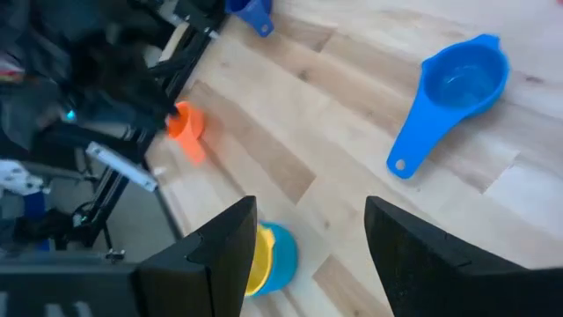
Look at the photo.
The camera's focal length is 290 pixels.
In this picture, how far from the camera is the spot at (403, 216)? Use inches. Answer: 3in
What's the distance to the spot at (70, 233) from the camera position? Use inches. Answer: 25in
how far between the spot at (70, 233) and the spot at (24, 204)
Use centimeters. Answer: 231cm
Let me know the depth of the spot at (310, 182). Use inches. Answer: 14in
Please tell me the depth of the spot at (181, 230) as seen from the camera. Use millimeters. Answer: 491mm
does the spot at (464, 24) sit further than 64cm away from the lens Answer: No
